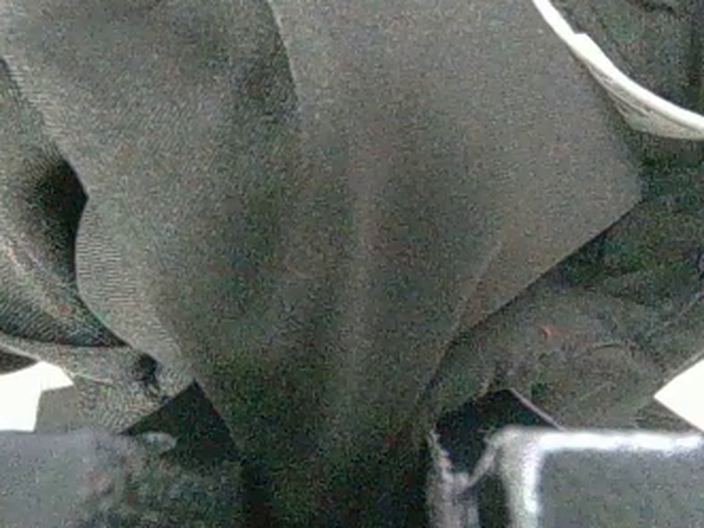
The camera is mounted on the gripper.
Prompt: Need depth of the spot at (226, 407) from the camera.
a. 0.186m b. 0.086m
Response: b.

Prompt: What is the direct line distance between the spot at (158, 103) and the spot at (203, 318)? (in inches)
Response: 1.0in

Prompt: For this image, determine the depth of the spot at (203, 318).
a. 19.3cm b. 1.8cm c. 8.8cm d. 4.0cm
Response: c.

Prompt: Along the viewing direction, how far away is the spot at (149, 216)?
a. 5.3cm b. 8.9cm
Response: b.

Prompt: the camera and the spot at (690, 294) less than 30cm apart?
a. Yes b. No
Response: a.

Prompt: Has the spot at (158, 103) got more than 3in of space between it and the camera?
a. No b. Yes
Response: b.

